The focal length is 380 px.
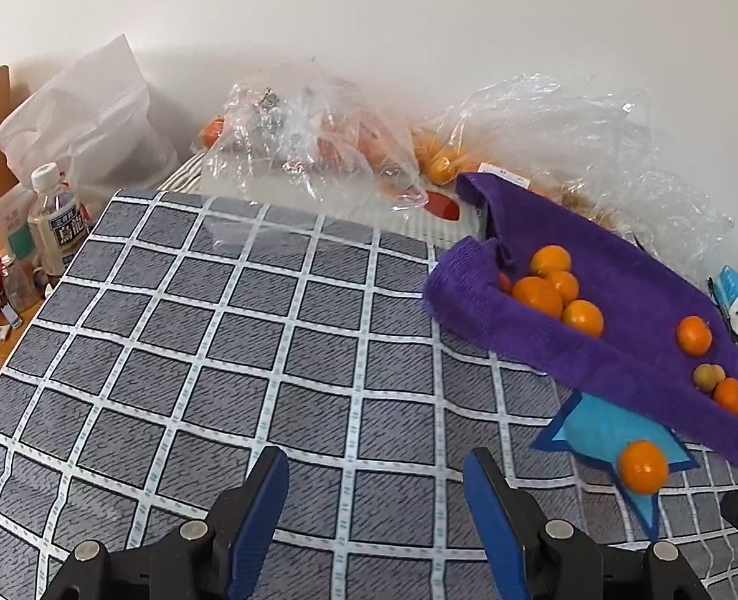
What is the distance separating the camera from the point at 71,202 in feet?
0.92

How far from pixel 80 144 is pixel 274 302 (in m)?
0.33

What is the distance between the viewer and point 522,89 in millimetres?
361

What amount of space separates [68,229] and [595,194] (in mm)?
579

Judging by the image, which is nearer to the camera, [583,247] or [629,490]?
[629,490]

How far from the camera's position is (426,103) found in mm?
431

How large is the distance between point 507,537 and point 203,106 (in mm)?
567

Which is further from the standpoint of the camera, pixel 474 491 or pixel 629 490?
pixel 629 490

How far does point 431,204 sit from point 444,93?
0.573 ft

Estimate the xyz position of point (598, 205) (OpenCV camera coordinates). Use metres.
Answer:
(0.270, -0.123, 0.392)

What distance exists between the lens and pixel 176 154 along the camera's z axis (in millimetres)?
456

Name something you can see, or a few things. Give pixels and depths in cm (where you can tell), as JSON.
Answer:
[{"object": "water bottle", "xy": [52, 217]}, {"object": "white plastic bag", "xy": [89, 111], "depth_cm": 30.3}]

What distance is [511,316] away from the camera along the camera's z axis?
0.708 feet

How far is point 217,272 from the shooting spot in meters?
0.23

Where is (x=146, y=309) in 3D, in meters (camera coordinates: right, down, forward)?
(-0.129, 0.001, 0.197)

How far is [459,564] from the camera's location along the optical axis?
13.3 cm

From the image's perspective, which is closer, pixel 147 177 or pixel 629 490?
pixel 629 490

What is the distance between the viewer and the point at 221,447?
15.3cm
